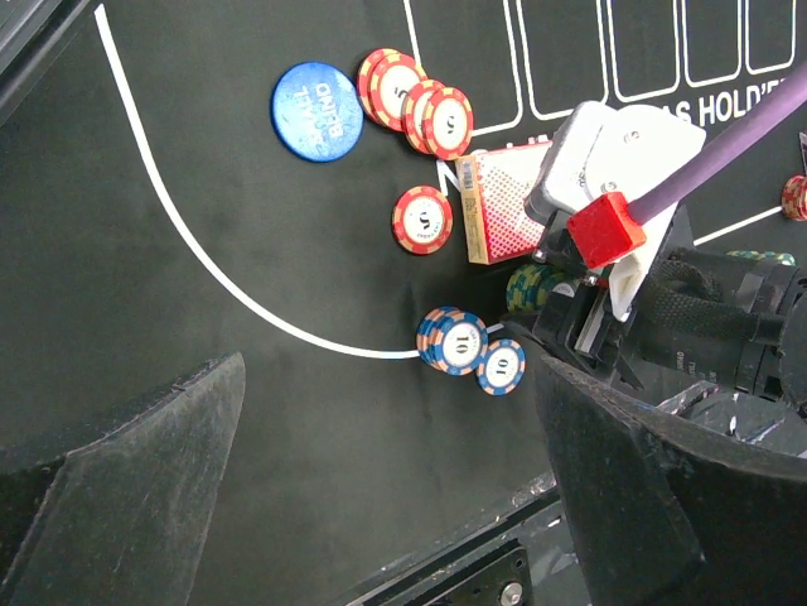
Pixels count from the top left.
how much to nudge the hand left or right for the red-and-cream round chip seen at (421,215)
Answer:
18 millimetres right
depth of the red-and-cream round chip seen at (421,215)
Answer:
293 millimetres
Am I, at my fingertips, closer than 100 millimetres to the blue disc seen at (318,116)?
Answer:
No
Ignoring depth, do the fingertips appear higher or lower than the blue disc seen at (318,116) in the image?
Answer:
Lower
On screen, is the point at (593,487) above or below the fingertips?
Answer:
Below
